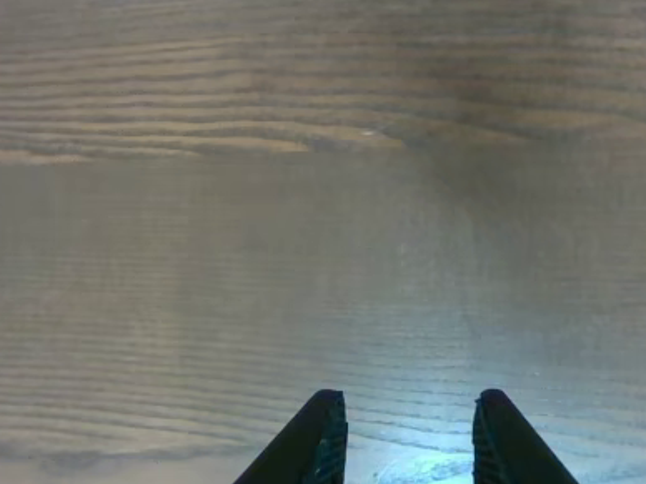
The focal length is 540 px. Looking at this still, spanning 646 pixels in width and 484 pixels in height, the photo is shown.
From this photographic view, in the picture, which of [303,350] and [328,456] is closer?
[328,456]

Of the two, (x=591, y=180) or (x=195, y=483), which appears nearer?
(x=591, y=180)

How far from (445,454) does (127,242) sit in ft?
0.797

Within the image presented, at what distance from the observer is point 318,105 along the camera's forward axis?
348mm

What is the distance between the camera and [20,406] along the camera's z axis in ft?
1.276

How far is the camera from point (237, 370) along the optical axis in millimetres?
347

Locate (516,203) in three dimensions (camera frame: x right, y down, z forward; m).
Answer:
(0.115, -0.023, 0.306)

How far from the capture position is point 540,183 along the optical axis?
0.303m

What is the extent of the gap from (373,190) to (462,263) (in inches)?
2.77

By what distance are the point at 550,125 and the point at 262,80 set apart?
0.186 metres

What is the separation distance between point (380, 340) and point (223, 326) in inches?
3.93

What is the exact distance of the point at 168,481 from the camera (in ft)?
1.160

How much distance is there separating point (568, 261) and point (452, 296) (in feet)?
0.231

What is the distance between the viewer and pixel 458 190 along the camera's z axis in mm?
317

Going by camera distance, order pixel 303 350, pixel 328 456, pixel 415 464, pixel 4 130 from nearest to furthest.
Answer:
pixel 328 456
pixel 415 464
pixel 303 350
pixel 4 130

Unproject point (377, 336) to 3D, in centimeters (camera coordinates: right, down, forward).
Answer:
(3.3, 5.6, 32.4)

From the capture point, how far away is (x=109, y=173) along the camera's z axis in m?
0.387

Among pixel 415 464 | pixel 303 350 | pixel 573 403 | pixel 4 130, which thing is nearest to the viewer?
pixel 573 403

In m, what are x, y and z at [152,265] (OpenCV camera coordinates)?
(-0.108, 0.015, 0.371)

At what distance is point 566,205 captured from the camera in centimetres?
29.8

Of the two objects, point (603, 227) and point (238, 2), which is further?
point (238, 2)

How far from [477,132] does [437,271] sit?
0.289 feet

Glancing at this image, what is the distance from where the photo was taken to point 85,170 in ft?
1.290
